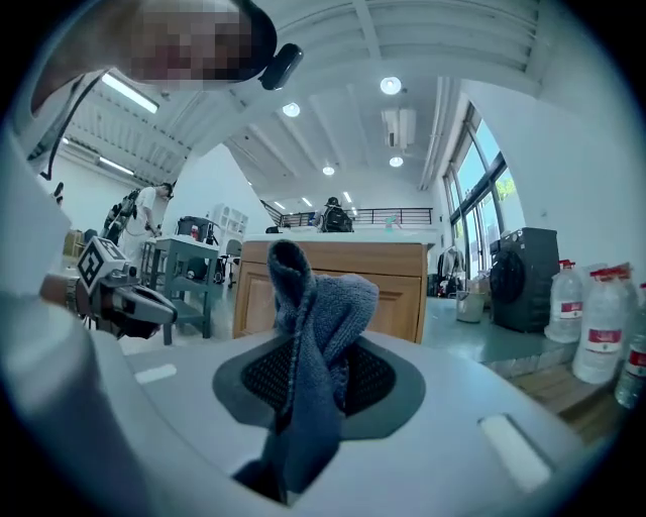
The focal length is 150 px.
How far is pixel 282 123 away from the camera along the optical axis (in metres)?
5.043

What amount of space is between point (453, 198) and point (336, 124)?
5.135m

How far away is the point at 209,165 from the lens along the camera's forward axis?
2962mm

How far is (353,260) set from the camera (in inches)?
13.94

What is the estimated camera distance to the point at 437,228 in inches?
204.06

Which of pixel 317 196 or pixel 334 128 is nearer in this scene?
pixel 334 128

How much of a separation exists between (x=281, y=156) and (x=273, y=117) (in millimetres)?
2209

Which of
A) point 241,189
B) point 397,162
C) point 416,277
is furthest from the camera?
point 397,162

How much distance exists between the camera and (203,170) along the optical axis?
2.780 metres

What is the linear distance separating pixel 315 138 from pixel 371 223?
4.608 m

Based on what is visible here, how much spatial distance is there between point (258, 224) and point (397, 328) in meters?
5.767

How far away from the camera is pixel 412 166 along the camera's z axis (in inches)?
228.57

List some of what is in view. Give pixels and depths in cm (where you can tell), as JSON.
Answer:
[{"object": "cloth", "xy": [313, 343]}, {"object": "cabinet", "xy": [404, 289], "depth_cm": 29.9}]

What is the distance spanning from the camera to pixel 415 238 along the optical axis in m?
0.308

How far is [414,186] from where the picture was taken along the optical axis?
615.5cm

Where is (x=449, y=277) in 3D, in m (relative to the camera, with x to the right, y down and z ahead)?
(3.494, 0.660, 3.505)

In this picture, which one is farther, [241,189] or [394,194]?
[394,194]

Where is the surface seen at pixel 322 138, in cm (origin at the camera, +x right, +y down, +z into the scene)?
(-5.5, -502.6, 577.0)
